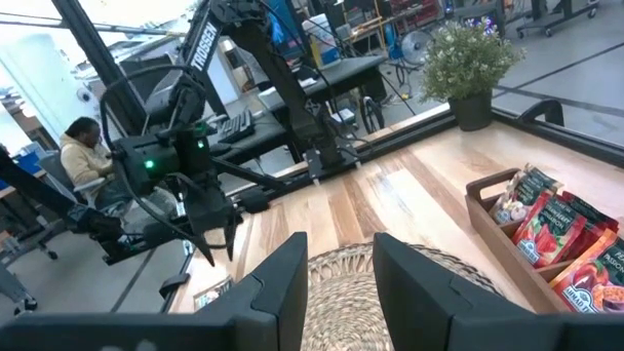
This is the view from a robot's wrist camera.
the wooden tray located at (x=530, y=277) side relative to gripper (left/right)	right
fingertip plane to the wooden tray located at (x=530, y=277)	6.6 inches
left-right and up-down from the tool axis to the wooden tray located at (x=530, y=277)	7.8 inches right and 5.3 inches down
